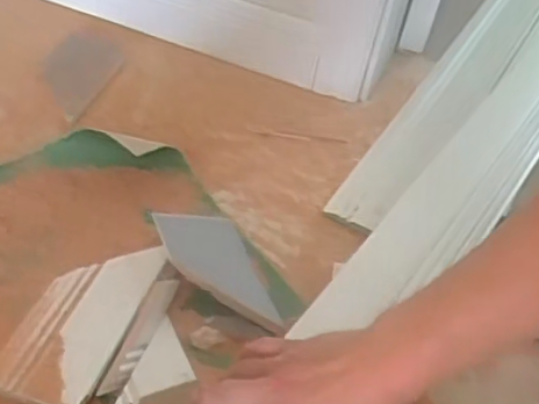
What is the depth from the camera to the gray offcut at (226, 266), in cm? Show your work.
Edge pixels: (151, 214), (284, 332)
True span across the line of sight: about 19.2 cm
Span in the image = sqrt((284 - 151)^2 + (332 - 214)^2) = 178 px
Focal length: about 700 px
Distance from the camera = focal length * true span / span in the image = 700 * 19.2 / 178 = 75.5 cm
